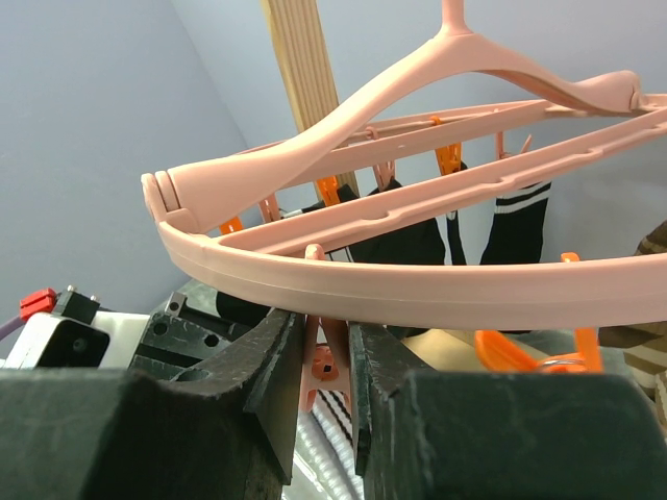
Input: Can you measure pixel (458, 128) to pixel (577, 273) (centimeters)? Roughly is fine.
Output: About 17 cm.
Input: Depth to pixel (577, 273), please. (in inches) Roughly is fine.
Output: About 4 in.
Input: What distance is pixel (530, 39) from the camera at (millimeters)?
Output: About 376 mm.
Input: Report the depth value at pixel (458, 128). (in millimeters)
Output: About 247 mm.
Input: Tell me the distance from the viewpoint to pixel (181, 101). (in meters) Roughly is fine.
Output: About 0.89 m.
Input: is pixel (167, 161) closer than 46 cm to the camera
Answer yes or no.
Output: No.
